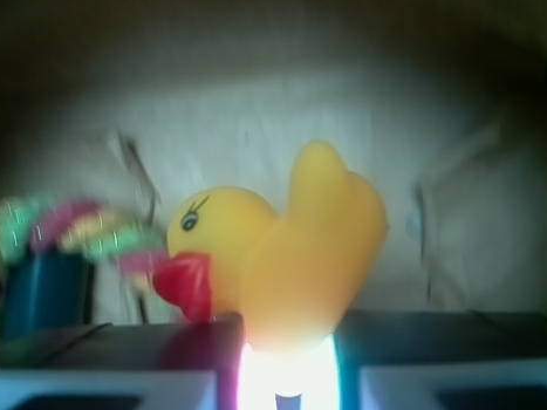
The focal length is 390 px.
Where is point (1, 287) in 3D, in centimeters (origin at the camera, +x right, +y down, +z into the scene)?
(-8.7, 2.6, 11.8)

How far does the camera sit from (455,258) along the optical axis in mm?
134

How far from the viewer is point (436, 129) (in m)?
0.136

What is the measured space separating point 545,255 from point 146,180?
146mm

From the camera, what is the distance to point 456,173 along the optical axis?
0.441 ft

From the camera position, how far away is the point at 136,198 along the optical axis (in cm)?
14.2

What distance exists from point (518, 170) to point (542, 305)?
48 millimetres

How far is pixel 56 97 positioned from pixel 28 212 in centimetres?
5.3

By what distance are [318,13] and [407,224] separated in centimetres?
7.8

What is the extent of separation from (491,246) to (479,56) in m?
0.067

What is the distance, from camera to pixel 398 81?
0.137m

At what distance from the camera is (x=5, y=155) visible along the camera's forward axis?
14.7 cm

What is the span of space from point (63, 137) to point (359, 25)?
0.381 feet

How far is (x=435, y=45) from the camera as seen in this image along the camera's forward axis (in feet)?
0.433

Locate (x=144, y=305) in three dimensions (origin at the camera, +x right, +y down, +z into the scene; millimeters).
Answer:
(-47, 36, 139)

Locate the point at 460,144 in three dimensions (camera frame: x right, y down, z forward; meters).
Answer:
(0.066, -0.021, 0.135)

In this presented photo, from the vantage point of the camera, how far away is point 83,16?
0.120 metres

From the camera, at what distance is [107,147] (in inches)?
5.63
